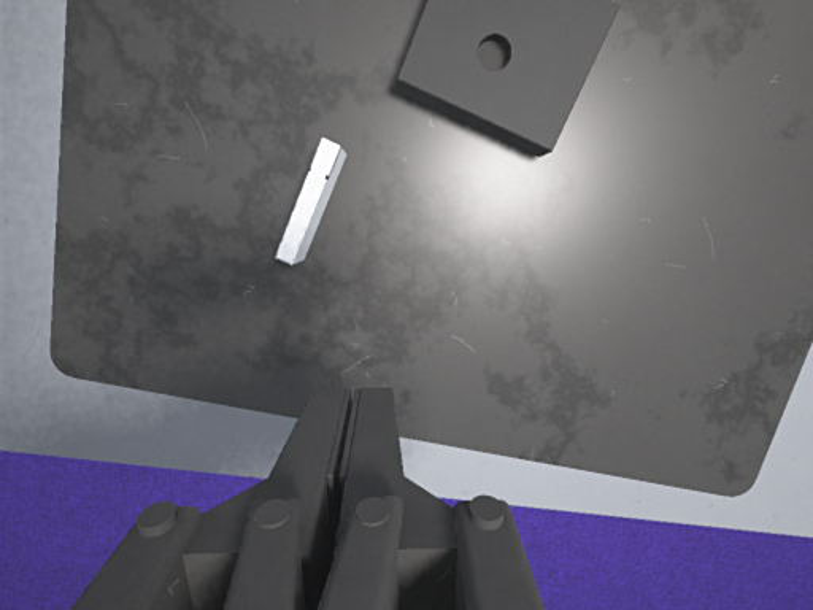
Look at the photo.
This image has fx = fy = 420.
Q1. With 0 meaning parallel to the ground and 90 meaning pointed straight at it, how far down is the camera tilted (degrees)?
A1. 79°

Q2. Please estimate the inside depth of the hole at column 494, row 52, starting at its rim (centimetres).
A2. 0.7 centimetres

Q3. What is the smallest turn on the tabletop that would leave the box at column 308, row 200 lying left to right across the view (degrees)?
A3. 66°

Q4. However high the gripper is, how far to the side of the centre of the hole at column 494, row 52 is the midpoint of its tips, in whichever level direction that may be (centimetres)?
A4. 12.1 centimetres

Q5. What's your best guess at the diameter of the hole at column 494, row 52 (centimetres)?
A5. 1.4 centimetres

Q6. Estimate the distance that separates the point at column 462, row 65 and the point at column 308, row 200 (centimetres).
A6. 8.0 centimetres

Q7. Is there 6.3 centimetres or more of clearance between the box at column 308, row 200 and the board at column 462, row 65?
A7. No

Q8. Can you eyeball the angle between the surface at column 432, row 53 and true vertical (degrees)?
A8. 90°

